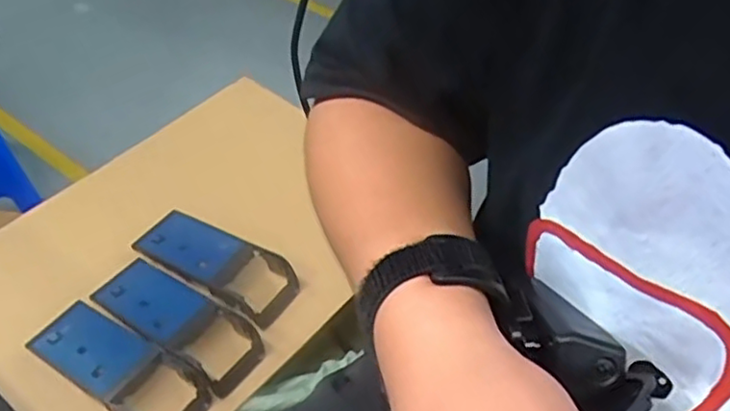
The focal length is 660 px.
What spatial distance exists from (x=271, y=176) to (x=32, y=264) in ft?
1.342

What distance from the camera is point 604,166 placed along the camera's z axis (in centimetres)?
25.0

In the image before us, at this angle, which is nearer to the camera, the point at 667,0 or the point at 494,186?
the point at 667,0

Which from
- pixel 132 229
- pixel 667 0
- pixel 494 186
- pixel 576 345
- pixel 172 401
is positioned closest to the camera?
pixel 667 0

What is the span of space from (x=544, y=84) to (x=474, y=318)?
0.104 m

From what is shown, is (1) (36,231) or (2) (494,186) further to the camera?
(1) (36,231)

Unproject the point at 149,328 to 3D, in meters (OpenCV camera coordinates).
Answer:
(-0.246, 0.141, 0.749)

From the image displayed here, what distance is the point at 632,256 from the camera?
0.845ft

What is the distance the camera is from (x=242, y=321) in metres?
0.752

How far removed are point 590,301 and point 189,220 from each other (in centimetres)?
66.2

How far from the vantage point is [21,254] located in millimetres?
828

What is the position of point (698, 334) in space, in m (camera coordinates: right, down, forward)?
(0.131, 0.051, 0.260)

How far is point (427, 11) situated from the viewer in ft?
1.028

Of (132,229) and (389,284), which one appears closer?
(389,284)

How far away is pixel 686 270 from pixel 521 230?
7.9cm

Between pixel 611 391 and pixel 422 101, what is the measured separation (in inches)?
6.55

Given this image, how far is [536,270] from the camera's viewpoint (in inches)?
12.36

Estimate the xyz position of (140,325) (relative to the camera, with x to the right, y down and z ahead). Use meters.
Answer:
(-0.257, 0.138, 0.753)

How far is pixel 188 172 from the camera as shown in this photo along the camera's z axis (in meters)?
1.067

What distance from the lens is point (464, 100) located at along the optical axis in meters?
0.324

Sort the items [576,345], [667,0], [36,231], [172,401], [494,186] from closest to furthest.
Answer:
[667,0]
[576,345]
[494,186]
[172,401]
[36,231]

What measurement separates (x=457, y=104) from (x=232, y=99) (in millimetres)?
796

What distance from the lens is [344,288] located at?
805mm
